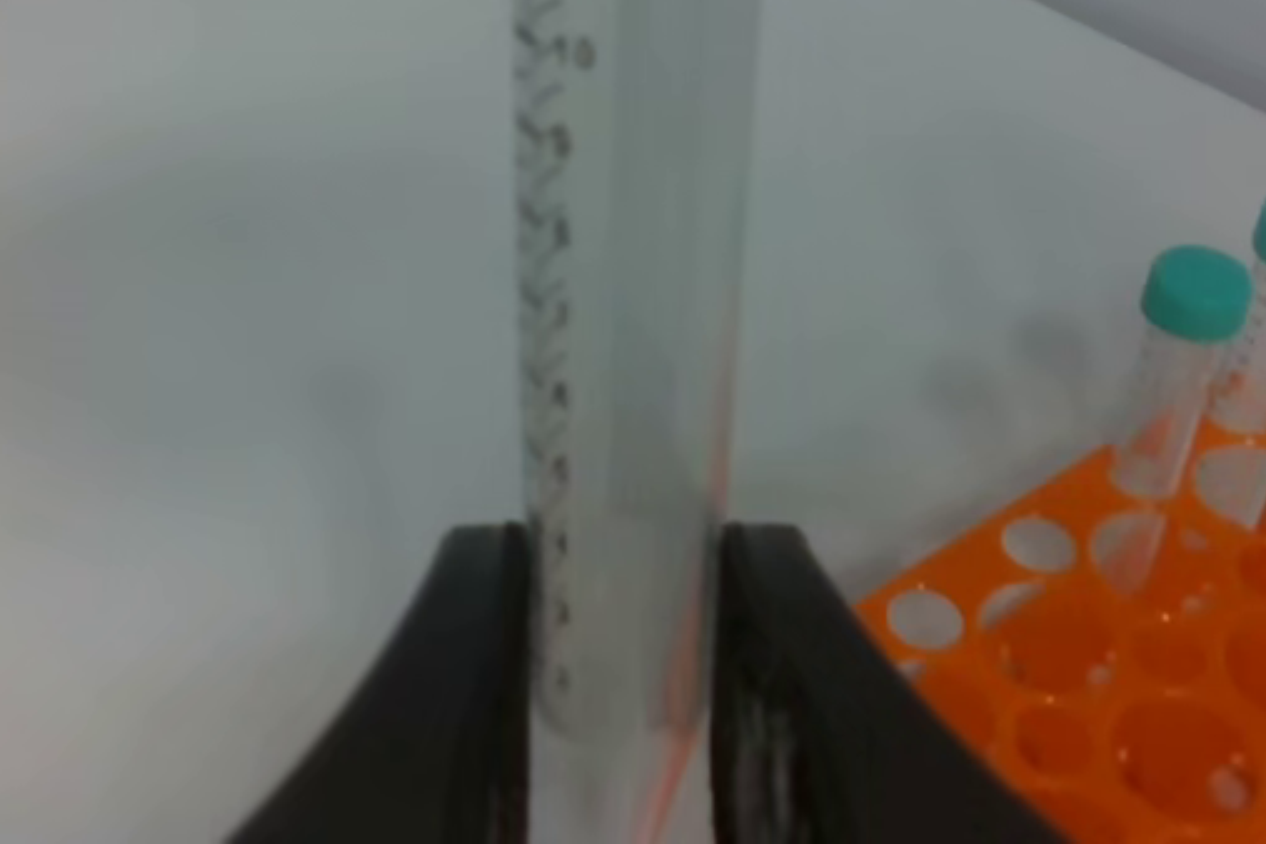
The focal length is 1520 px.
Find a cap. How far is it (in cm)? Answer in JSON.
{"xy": [1197, 293], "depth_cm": 32.3}
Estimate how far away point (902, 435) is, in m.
0.456
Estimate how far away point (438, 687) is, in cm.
9.2
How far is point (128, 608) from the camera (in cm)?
10.6
